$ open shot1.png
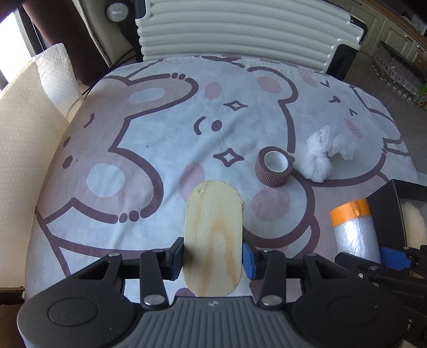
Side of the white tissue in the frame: right.
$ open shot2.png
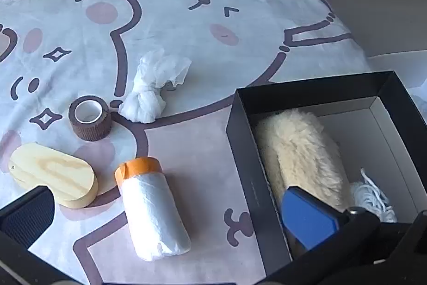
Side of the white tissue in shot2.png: left.
